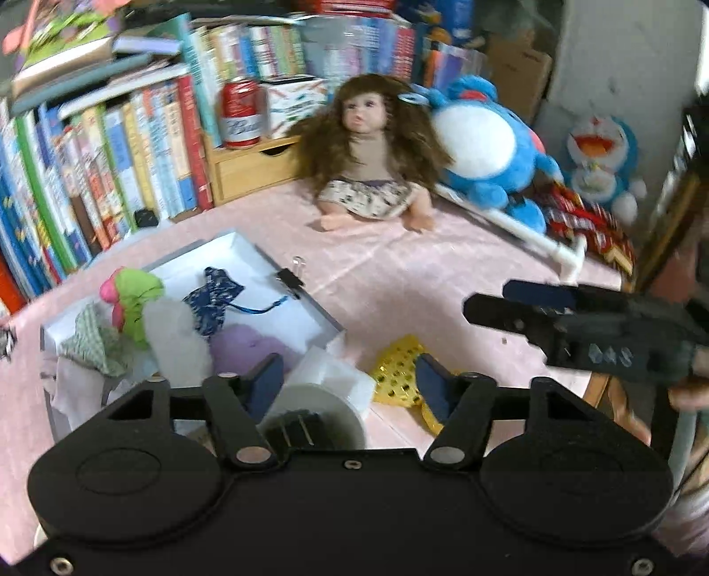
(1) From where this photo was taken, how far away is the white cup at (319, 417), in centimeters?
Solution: 19.8
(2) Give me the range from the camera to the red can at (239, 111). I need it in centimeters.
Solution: 43.3
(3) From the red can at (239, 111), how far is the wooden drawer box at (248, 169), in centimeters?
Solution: 10.6
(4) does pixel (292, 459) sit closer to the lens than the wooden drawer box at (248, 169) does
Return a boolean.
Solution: true
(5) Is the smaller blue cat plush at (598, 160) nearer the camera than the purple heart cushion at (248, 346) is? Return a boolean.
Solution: false
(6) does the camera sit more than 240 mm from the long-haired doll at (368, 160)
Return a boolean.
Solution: true
